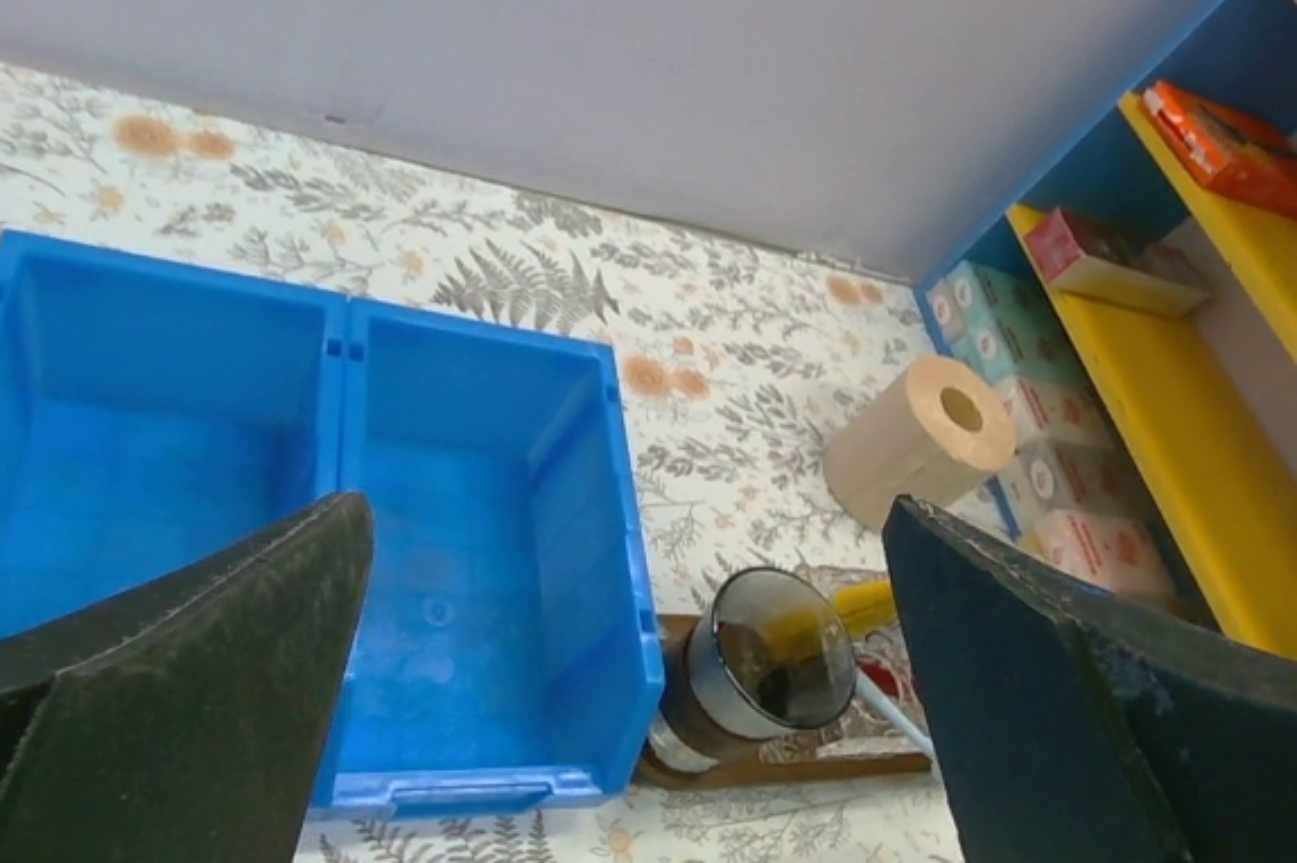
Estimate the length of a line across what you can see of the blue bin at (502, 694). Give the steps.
True span ≈ 24.7 cm
Opposite edges: (483, 813), (517, 330)
Span in pixels = √((517 − 483)² + (813 − 330)²) = 484 px
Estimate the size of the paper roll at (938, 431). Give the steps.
True span ≈ 14.4 cm
Opposite edges: (851, 512), (987, 387)
Span in pixels = √((987 − 851)² + (512 − 387)²) = 185 px
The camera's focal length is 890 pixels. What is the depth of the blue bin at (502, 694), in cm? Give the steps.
Depth = focal length × true span ÷ span in pixels = 890 × 24.7 ÷ 484 = 45.4 cm
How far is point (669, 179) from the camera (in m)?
0.805
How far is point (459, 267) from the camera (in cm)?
66.3
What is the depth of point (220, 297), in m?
0.429
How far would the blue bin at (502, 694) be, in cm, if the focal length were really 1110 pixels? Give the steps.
Depth = focal length × true span ÷ span in pixels = 1110 × 24.7 ÷ 484 = 56.6 cm
